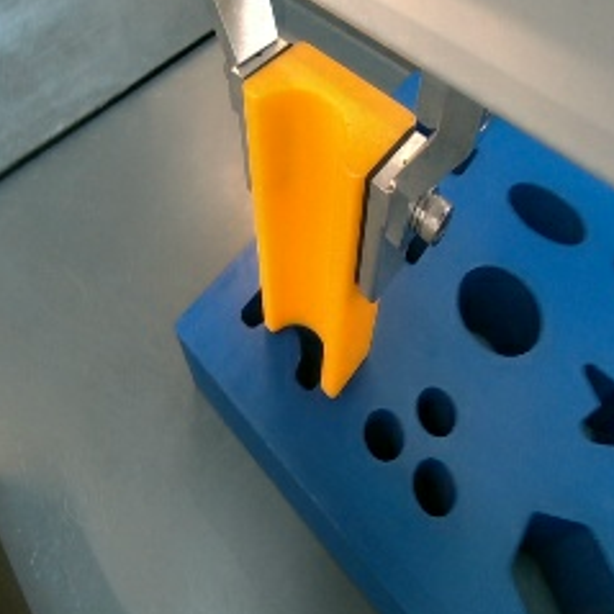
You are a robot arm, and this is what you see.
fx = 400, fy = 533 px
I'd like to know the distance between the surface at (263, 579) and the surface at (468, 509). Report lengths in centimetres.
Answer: 10.3 centimetres.
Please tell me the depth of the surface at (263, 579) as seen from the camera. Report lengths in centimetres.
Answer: 20.0 centimetres.
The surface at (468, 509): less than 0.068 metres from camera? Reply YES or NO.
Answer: NO.
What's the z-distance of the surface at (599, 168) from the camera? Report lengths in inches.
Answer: 2.5 inches.
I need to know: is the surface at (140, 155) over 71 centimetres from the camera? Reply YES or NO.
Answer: NO.
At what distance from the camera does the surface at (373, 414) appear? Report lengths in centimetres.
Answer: 18.7 centimetres.
